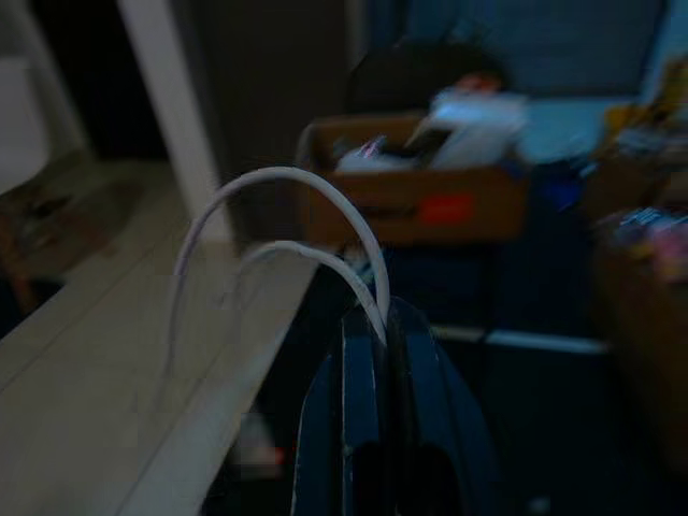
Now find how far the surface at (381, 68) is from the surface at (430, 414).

1131 mm

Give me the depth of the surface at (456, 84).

1031 mm

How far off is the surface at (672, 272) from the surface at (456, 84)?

602 mm

